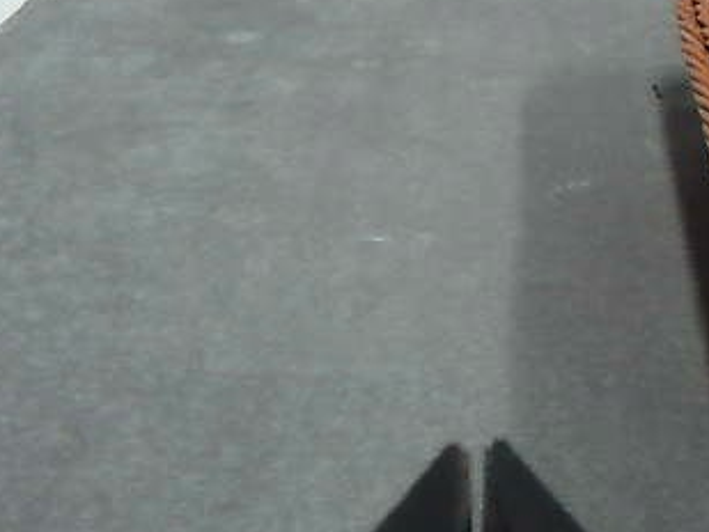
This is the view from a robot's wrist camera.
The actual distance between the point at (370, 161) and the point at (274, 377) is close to 5 in.
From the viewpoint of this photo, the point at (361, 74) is 20 in away.
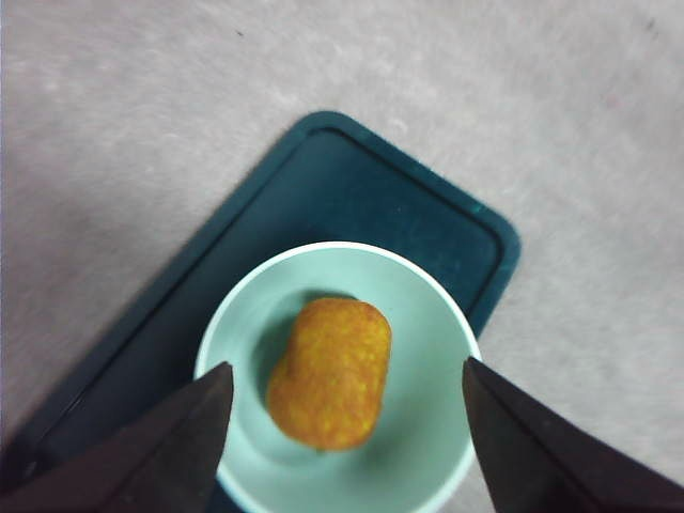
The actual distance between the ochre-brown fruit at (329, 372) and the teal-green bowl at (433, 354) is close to 2 in.
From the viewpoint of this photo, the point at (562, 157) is 13 in away.
